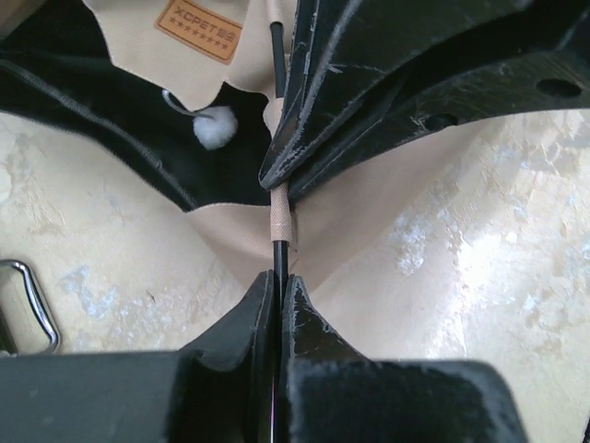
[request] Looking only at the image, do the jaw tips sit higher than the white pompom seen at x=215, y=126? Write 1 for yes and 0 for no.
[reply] 0.
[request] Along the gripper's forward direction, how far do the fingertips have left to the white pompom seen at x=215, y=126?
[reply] Approx. 16.6 cm.
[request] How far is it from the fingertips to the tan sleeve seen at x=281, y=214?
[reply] Approx. 2.9 cm.
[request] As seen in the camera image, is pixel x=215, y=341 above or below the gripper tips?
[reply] Below.
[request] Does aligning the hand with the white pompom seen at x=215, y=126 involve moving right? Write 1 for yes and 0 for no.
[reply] 0
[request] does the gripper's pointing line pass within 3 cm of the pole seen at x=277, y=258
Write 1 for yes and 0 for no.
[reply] 1
